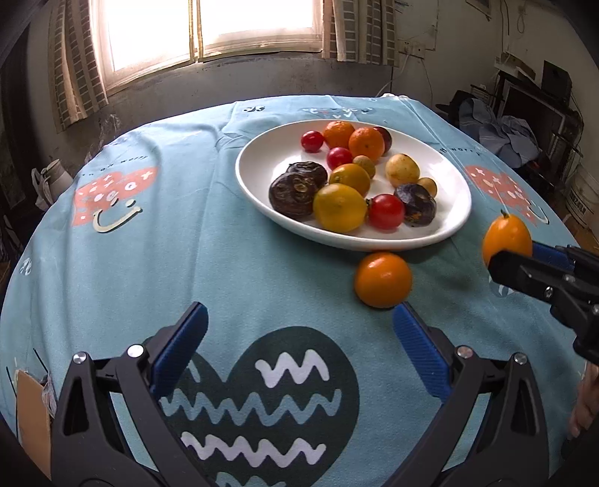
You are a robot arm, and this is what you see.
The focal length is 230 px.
distance camera the worktop at <243, 285>
(in centimeters) Return JSON.

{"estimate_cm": 16.0}

distance camera pixel <154, 156>
(in centimeters) Return JSON.

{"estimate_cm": 29.6}

distance camera pixel <239, 159>
(in centimeters) Return JSON.

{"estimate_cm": 22.0}

distance camera pixel <157, 164>
(in centimeters) Return JSON.

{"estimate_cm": 27.4}

distance camera pixel <337, 186>
(in centimeters) Return JSON.

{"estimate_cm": 17.0}

distance camera pixel <355, 228>
(in centimeters) Return JSON.

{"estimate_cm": 17.3}

Estimate the distance between the camera and pixel <249, 249>. (in centimeters) Return JSON.

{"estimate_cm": 18.2}

Pixel <239, 159> is how far from the worktop at <243, 285>? (in centimeters) Return JSON.

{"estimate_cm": 13.1}

